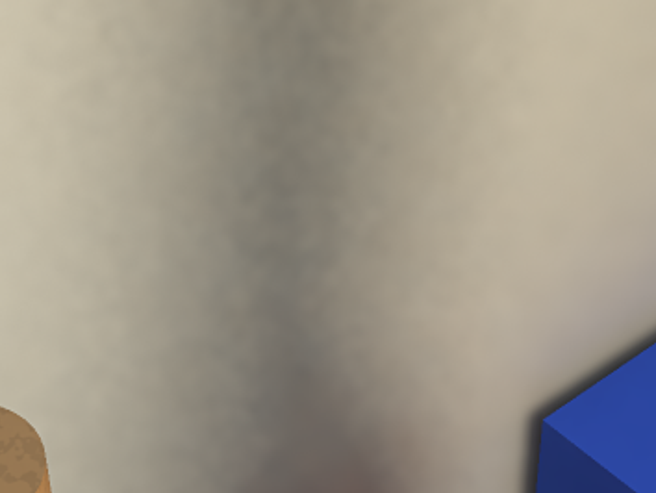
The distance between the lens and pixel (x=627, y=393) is 64.3 cm.
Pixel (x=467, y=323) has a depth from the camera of 59.0 cm.
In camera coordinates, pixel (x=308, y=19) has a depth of 46.8 cm.
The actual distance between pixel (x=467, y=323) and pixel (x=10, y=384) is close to 17.1 cm.
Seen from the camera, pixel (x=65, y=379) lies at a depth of 47.9 cm.
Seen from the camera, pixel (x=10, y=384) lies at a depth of 46.7 cm.
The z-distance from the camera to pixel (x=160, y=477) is 52.8 cm.
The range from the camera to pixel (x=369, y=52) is 49.0 cm.
